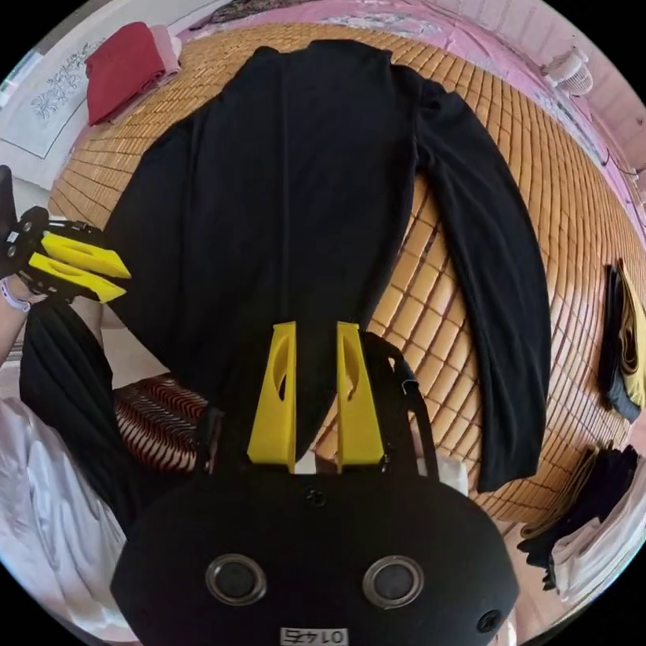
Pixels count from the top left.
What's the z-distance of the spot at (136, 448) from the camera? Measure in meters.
approx. 0.230m

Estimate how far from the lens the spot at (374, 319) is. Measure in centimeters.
approx. 20.0cm

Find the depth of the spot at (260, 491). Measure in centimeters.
approx. 4.4cm

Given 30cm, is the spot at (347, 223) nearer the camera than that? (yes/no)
yes

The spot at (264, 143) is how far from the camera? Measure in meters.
approx. 0.206m

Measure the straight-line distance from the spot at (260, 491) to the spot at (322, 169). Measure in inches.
approx. 10.2in

